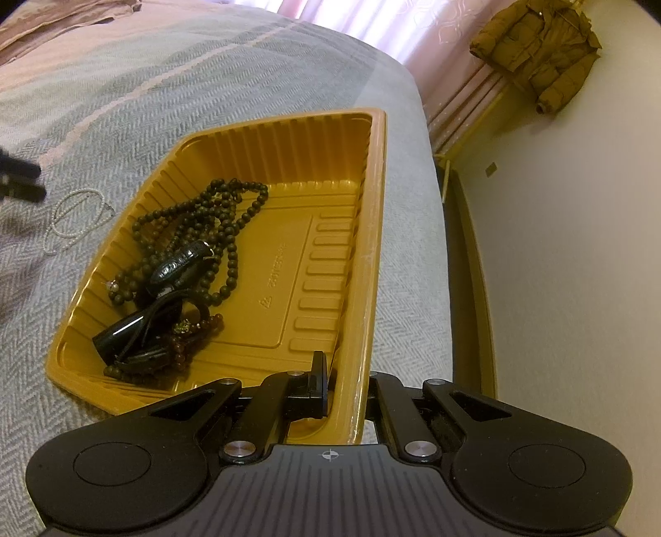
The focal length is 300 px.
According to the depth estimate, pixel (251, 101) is 413 millimeters from the camera.
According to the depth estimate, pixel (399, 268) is 329 millimeters from the camera.
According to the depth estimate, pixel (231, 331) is 207 millimeters from the camera.
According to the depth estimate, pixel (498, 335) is 1271 millimeters from the camera.
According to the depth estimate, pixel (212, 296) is 226 millimeters from the camera.
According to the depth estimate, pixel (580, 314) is 870 millimeters from the camera.
